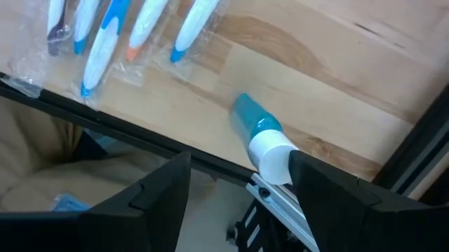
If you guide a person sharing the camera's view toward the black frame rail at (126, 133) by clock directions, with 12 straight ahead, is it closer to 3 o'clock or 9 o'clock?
9 o'clock
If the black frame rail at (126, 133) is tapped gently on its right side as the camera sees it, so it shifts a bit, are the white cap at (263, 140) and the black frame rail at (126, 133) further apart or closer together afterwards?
Further apart
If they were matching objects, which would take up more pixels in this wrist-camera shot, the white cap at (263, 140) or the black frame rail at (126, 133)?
The white cap
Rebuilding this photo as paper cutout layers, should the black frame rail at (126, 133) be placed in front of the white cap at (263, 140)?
No
